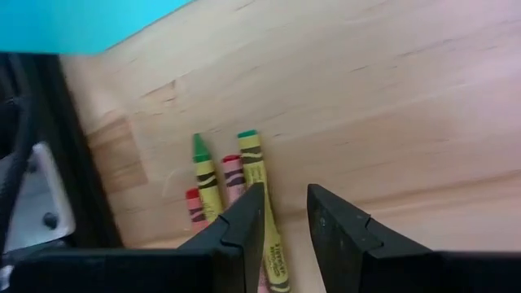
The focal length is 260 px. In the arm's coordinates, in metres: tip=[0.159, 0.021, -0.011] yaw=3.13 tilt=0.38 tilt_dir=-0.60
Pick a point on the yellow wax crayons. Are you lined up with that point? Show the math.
Yellow wax crayons: at (253, 160)
Going straight down, the gripper lands at: (289, 191)
Offset right in the picture ≈ -0.015 m
Offset up in the picture ≈ 0.013 m
Picture right, in the arm's axes = (cos(yaw), sin(yaw)) = (cos(3.13), sin(3.13)) = (-1.000, 0.012)
Picture up, in the arm's axes = (-sin(yaw), cos(yaw)) = (-0.012, -1.000)
Move = offset right · picture right + offset up · picture up = -0.015 · (-1.000, 0.012) + 0.013 · (-0.012, -1.000) = (0.015, -0.013) m
Goal = tip + move = (0.159, 0.021) + (0.015, -0.013) = (0.174, 0.008) m
Length of the move = √(0.015² + (-0.013)²) = 0.01985 m
Lined up (within 0.02 m)? 0.01985 < 0.02, so yes
